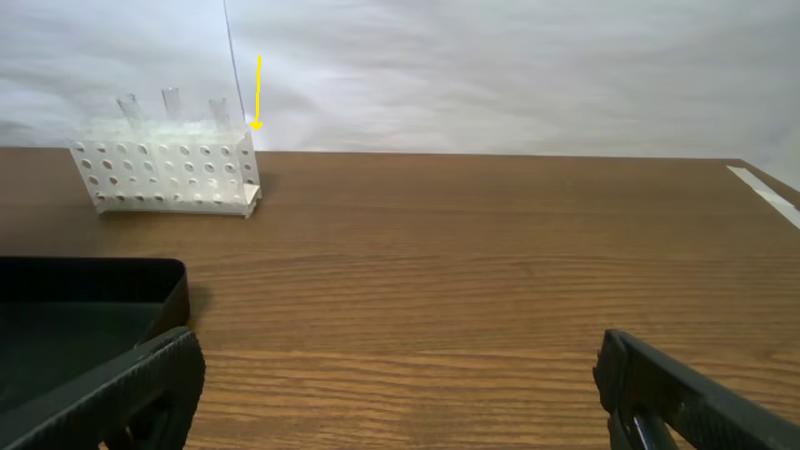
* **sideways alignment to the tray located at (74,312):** Left: 0.275 metres
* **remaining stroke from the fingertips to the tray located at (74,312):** 0.151 metres
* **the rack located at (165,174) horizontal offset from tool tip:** Left: 0.275 metres
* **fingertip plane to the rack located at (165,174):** 0.315 metres
